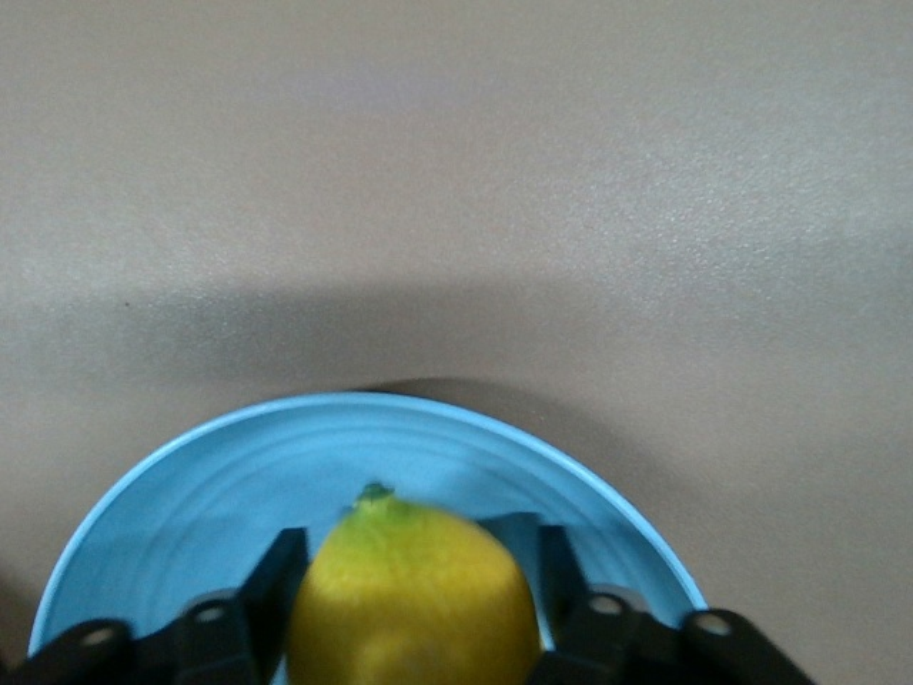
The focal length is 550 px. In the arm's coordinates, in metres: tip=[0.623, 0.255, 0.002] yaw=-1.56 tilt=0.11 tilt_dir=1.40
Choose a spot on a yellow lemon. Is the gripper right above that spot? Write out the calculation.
Yellow lemon: at (414, 608)
Spot straight below the gripper: (423, 545)
Error right in the image ≈ 0.006 m
Error up in the image ≈ 0.008 m, ignoring height (the point only appears below the landing spot because of the viewpoint)
Image right, in the arm's axes = (cos(yaw), sin(yaw)) = (cos(-1.56), sin(-1.56)) = (0.011, -1.000)
Image up, in the arm's axes = (-sin(yaw), cos(yaw)) = (1.000, 0.011)
Move = error right · image right + error up · image up = 0.006 · (0.011, -1.000) + 0.008 · (1.000, 0.011) = (0.008, -0.006) m
Target = tip + move = (0.623, 0.255) + (0.008, -0.006) = (0.631, 0.249) m
Distance to move = √(0.008² + (-0.006)²) = 0.010 m
Lined up (within 0.02 m)? 0.010 < 0.02, so yes
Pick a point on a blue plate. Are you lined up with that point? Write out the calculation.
Blue plate: at (216, 487)
Spot straight below the gripper: (423, 545)
Error right in the image ≈ -0.064 m
Error up in the image ≈ 0.017 m
Image right, in the arm's axes = (cos(yaw), sin(yaw)) = (cos(-1.56), sin(-1.56)) = (0.011, -1.000)
Image up, in the arm's axes = (-sin(yaw), cos(yaw)) = (1.000, 0.011)
Move = error right · image right + error up · image up = -0.064 · (0.011, -1.000) + 0.017 · (1.000, 0.011) = (0.016, 0.064) m
Target = tip + move = (0.623, 0.255) + (0.016, 0.064) = (0.639, 0.319) m
Distance to move = √(0.016² + 0.064²) = 0.066 m
Lined up (within 0.02 m)? 0.066 ≥ 0.02, so no
